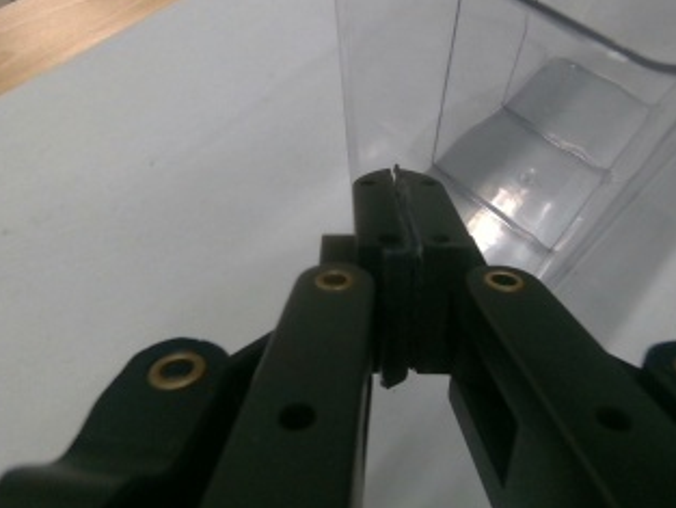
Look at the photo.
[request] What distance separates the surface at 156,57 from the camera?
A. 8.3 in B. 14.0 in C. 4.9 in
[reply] A
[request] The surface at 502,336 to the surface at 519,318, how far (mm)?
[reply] 5 mm
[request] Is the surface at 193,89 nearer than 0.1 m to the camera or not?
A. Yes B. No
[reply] B
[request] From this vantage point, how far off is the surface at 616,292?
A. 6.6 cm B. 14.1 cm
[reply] B
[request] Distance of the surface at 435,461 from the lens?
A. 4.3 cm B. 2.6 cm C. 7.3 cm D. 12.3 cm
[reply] D
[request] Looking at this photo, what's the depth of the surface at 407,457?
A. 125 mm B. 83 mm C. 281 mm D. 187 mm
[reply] A
